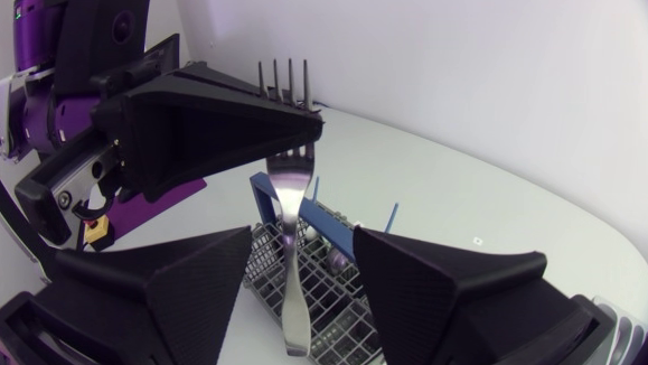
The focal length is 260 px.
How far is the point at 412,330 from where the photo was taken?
0.219ft

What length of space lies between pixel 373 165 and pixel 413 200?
159mm

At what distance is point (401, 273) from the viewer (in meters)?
0.076

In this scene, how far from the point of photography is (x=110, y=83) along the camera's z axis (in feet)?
0.249

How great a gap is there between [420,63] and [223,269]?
2.264ft

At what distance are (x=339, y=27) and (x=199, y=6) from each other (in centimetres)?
144.4

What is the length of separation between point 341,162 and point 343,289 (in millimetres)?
438

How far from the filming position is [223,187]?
2.053 ft

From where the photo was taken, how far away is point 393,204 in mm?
510

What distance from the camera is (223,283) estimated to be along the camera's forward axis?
0.076 metres

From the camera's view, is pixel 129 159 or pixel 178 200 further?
pixel 178 200

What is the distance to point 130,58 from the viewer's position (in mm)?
96

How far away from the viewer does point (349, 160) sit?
0.656 m

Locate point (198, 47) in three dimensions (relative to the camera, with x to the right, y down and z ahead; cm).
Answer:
(-110.8, -119.9, 184.0)

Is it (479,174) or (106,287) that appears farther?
(479,174)

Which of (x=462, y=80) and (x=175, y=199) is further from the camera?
(x=175, y=199)

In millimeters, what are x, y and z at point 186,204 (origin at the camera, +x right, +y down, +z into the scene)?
(-351, 61, 584)

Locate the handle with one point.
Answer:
[291, 235]

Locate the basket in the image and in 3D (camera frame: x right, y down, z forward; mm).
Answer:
(332, 280), at (11, 104, 256)
